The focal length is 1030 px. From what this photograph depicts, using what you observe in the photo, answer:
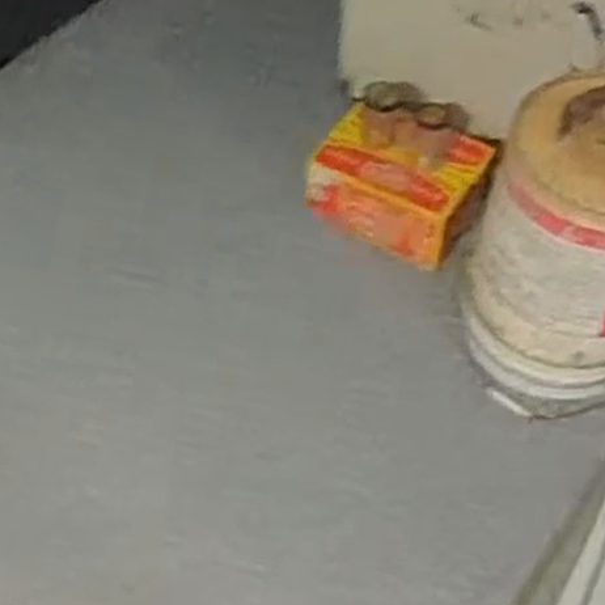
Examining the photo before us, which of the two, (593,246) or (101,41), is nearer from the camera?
(593,246)

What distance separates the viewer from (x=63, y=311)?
66.37 inches

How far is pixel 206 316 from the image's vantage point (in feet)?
5.48

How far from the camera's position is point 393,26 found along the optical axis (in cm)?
175.1

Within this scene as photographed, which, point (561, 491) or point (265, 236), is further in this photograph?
point (265, 236)

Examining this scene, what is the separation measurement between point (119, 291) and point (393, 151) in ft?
1.67

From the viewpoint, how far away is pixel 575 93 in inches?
54.31

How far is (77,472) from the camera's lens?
154.9 centimetres

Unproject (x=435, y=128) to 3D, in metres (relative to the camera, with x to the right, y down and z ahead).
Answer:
(0.222, -0.290, 1.719)

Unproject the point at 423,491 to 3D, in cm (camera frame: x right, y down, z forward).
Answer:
(17.9, 27.9, 153.6)

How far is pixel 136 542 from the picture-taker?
148.3 cm

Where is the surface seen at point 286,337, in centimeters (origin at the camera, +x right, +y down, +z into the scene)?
(-2.6, 5.5, 167.0)

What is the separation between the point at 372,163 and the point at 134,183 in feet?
1.32

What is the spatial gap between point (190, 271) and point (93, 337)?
18.9 centimetres

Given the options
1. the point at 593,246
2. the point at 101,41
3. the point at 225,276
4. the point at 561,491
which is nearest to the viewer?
the point at 593,246

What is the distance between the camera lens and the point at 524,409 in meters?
1.60

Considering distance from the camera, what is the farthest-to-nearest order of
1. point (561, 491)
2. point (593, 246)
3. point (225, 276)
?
point (225, 276)
point (561, 491)
point (593, 246)

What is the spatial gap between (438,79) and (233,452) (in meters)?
0.75

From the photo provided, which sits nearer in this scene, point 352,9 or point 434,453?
point 434,453

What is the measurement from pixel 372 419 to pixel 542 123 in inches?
20.87

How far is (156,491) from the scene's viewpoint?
1.52 meters

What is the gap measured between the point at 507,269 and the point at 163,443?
0.57 m

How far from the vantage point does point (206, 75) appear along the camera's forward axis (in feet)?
6.54
